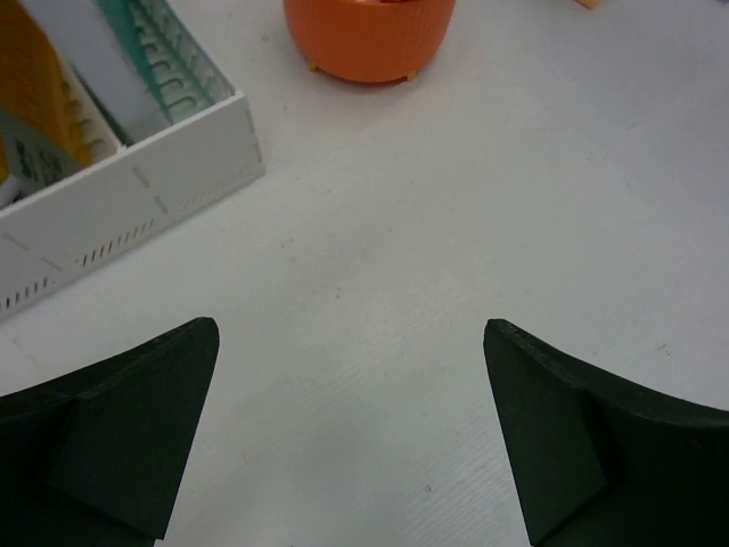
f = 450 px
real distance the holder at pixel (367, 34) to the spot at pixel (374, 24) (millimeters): 10
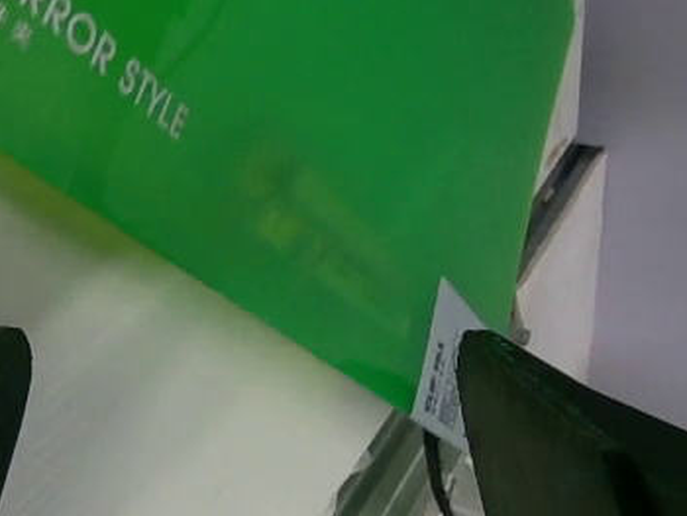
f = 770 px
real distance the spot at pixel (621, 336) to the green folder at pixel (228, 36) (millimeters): 583
